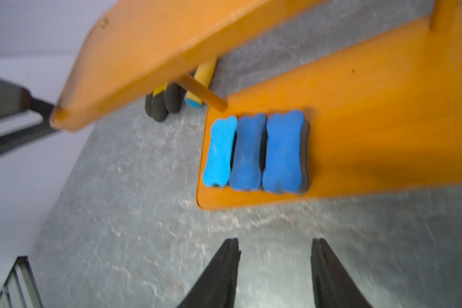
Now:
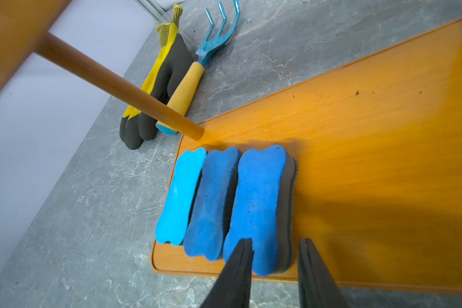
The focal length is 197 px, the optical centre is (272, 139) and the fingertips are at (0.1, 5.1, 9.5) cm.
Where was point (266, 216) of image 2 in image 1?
[292, 156]
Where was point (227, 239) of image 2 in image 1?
[264, 174]
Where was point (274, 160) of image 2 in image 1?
[295, 120]
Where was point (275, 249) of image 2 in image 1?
[300, 176]
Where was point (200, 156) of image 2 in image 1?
[232, 121]
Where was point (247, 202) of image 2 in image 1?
[276, 149]
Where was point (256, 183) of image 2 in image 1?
[282, 136]
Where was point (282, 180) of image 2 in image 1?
[302, 133]
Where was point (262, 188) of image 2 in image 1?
[287, 139]
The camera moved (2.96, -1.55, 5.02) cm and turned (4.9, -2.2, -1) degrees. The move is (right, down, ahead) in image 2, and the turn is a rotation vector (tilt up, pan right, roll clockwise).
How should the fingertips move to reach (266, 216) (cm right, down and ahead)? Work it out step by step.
Match in image 1: (292, 156)
Lens distortion: small, but non-square pixels can throw off triangulation
Depth by eye: about 10.9 cm
Right of the camera: about -0.3 cm
Down from the camera: about 4.0 cm
Offset = (right, down, depth) - fingertips = (-0.3, 4.0, 10.9) - (0.1, 5.1, 9.5) = (-0.4, -1.1, 1.4) cm
Would the fingertips close on that exact spot? no
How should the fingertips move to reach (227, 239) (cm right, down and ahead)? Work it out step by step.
Match in image 1: (264, 174)
Lens distortion: small
With the camera's turn undone = (264, 174) rotated by (-4.9, 2.2, 1) degrees = (271, 192)
Shift in y = 192 - 239 = -47 px
Pixels from centre = 192 - 139 = 53 px
Depth = (focal length * move down - pixels from centre * move ahead) / shift = (197 * (-1.55) - 53 * 5.02) / (-47) = (-305.35 - 266.06) / (-47) = -571.41 / (-47) = 12.2 cm
Right of the camera: about -2.8 cm
Down from the camera: about 5.7 cm
Offset = (right, down, depth) - fingertips = (-2.8, 5.7, 12.2) - (0.1, 5.1, 9.5) = (-2.9, 0.6, 2.7) cm
Would the fingertips close on that exact spot? no
